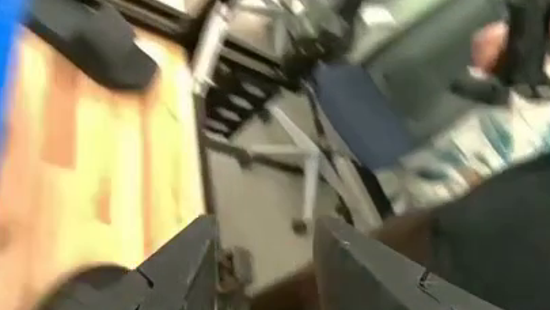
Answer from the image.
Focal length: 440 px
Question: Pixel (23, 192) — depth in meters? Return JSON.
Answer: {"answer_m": 0.45}

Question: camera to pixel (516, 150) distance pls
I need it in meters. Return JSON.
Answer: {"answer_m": 2.13}

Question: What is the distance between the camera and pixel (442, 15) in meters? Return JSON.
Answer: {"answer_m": 1.98}

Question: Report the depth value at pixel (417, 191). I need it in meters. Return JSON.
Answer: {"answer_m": 2.32}

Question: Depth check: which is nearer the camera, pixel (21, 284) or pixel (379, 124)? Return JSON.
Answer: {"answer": "pixel (21, 284)"}

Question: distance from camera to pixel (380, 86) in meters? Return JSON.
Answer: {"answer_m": 2.15}

